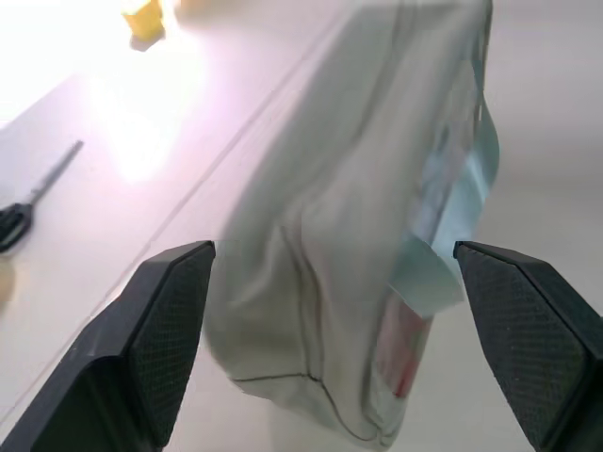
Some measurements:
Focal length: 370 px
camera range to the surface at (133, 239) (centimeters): 36
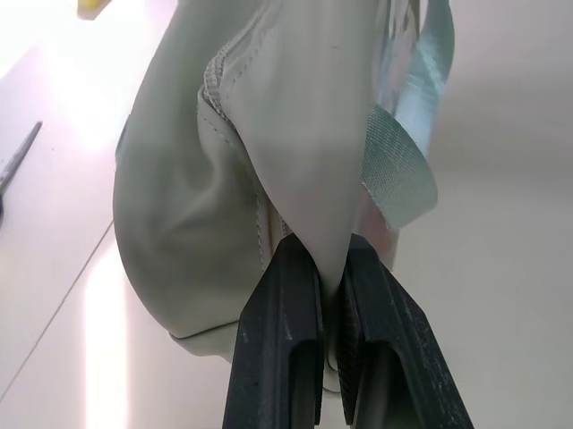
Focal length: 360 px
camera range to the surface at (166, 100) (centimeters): 10
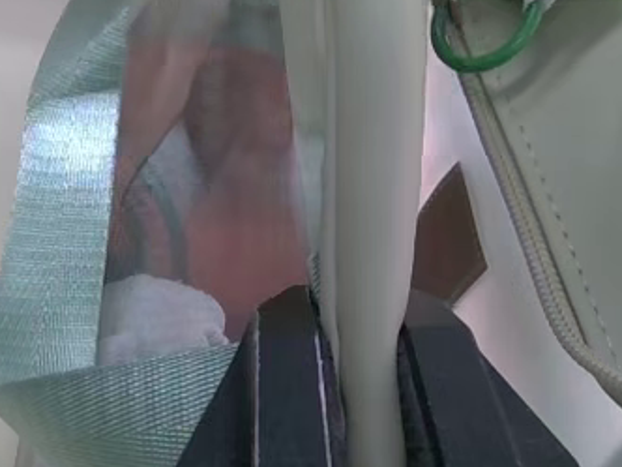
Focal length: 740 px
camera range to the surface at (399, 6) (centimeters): 8
